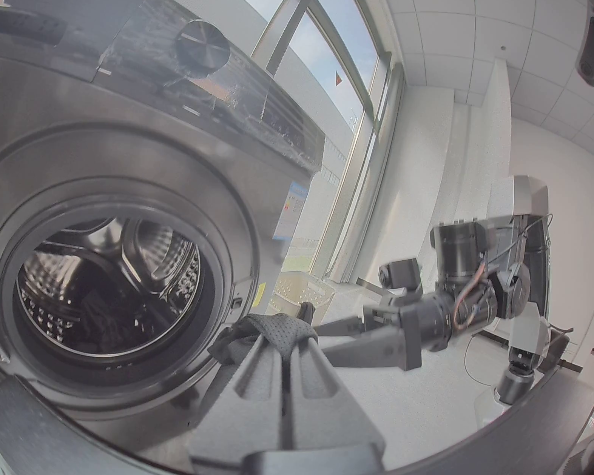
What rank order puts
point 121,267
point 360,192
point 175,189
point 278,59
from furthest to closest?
point 360,192, point 278,59, point 121,267, point 175,189

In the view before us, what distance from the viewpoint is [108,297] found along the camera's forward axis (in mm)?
314

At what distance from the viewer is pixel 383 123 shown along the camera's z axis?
2010mm

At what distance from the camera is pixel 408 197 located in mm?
2174

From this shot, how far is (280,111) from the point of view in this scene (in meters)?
0.255

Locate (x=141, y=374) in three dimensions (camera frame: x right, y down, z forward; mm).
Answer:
(-260, 245, 239)

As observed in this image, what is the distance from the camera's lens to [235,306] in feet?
1.141

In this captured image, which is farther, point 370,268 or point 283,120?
point 370,268

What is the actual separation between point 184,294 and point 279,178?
1.482 feet

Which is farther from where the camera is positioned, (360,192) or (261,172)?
(360,192)

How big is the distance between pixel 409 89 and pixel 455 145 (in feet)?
3.183

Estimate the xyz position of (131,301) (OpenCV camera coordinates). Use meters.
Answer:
(-0.412, 0.173, 0.387)

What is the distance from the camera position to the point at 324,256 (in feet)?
6.970

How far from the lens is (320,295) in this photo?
3.328 feet

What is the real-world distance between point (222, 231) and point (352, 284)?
2377 mm

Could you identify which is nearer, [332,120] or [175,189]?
[175,189]

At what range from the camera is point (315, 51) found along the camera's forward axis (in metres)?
1.021

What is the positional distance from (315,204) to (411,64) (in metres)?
2.207

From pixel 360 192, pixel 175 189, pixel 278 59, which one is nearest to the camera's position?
pixel 175 189

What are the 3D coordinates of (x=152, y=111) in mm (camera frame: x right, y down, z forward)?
(-134, -117, 131)

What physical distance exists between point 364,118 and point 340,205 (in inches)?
40.66

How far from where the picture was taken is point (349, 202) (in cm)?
200.8

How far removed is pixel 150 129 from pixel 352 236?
2.160m
